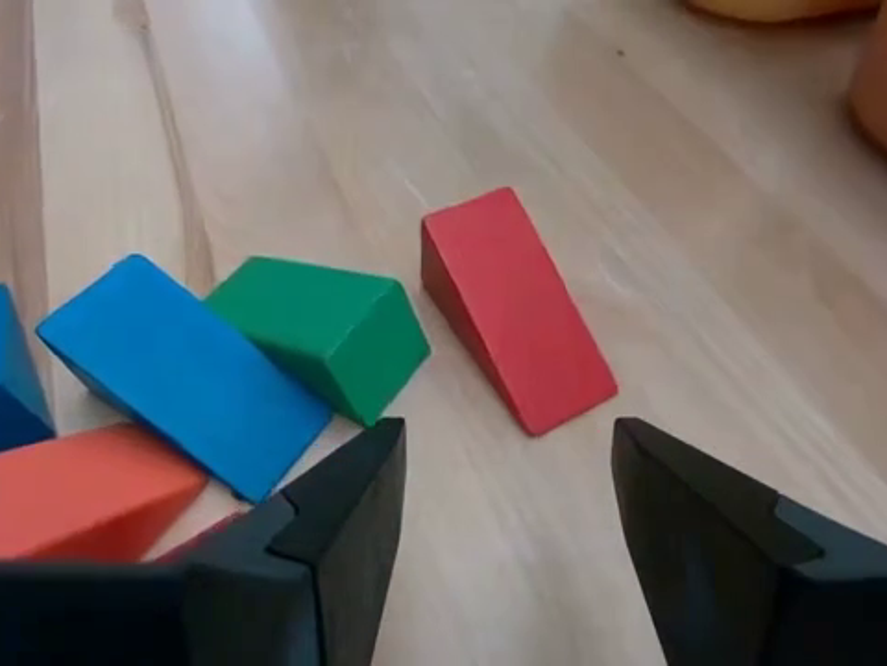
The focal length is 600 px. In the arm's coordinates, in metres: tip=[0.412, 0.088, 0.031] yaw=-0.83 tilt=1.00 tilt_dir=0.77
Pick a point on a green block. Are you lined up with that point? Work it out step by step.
Green block: pixel (322, 333)
Going straight down, the gripper lands at: (507, 515)
Gap right in the image ≈ -0.042 m
Gap up in the image ≈ 0.036 m
Image right, in the arm's axes = (cos(yaw), sin(yaw)) = (cos(-0.83), sin(-0.83)) = (0.675, -0.738)
Image up, in the arm's axes = (-sin(yaw), cos(yaw)) = (0.738, 0.675)
Move = gap right × image right + gap up × image up = -0.042 × (0.675, -0.738) + 0.036 × (0.738, 0.675) = (-0.002, 0.055) m
New position = tip + move = (0.412, 0.088) + (-0.002, 0.055) = (0.410, 0.143) m
Distance to move = √((-0.002)² + 0.055²) = 0.055 m
Lined up (within 0.02 m)? 0.055 ≥ 0.02, so no
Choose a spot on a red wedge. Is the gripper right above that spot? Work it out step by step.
Red wedge: pixel (514, 306)
Going straight down, the gripper lands at: (507, 515)
Gap right in the image ≈ 0.005 m
Gap up in the image ≈ 0.051 m
Image right, in the arm's axes = (cos(yaw), sin(yaw)) = (cos(-0.83), sin(-0.83)) = (0.675, -0.738)
Image up, in the arm's axes = (-sin(yaw), cos(yaw)) = (0.738, 0.675)
Move = gap right × image right + gap up × image up = 0.005 × (0.675, -0.738) + 0.051 × (0.738, 0.675) = (0.041, 0.031) m
New position = tip + move = (0.412, 0.088) + (0.041, 0.031) = (0.453, 0.119) m
Distance to move = √(0.041² + 0.031²) = 0.051 m
Lined up (within 0.02 m)? 0.051 ≥ 0.02, so no
